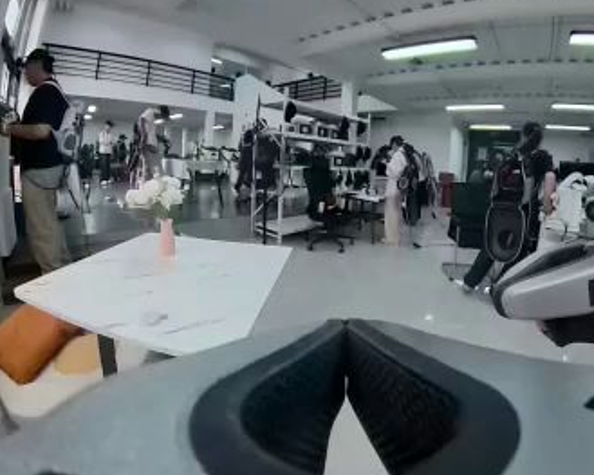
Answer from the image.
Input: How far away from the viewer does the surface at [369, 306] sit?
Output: About 7.4 ft from the camera.
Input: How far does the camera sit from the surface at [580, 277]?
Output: 0.4 ft from the camera.
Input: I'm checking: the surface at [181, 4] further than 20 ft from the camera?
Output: no
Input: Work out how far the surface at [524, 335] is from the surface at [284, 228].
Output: I'd say 9.6 ft.
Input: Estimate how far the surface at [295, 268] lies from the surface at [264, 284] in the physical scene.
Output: My estimate is 7.0 ft.
